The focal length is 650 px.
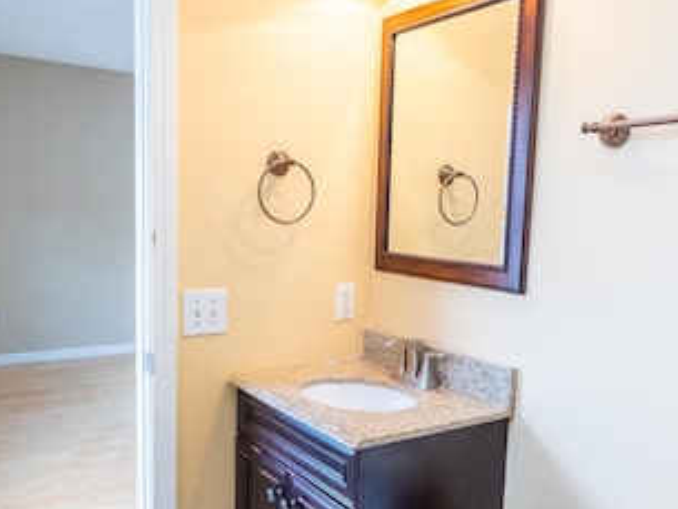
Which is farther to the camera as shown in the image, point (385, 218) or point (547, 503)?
point (385, 218)

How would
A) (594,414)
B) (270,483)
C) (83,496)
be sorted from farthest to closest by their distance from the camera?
1. (83,496)
2. (270,483)
3. (594,414)

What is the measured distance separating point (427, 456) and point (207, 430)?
70cm

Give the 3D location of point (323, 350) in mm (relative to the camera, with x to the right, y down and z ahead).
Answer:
(-46, 311, 2068)

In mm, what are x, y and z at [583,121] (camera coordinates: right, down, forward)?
(562, -303, 1476)

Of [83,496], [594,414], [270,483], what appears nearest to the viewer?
[594,414]

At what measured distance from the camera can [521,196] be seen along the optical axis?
1604 millimetres

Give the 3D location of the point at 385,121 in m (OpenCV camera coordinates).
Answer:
(0.15, -0.41, 2.03)

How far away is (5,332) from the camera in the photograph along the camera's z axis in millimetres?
5253

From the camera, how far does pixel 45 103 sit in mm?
5284

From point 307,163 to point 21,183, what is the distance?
4039 mm

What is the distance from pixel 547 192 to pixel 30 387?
170 inches

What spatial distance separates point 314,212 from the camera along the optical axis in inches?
79.1

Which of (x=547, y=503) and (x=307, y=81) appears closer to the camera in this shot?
(x=547, y=503)

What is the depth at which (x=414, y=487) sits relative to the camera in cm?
148

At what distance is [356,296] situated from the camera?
2121mm

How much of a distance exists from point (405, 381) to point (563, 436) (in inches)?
20.2

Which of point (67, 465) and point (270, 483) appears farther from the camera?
point (67, 465)

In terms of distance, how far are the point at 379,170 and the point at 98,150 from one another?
161 inches

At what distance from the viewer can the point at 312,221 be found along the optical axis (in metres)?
2.01

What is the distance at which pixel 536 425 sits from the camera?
5.15 ft

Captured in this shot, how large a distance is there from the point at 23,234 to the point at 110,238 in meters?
0.65

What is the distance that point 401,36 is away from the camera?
6.52 feet
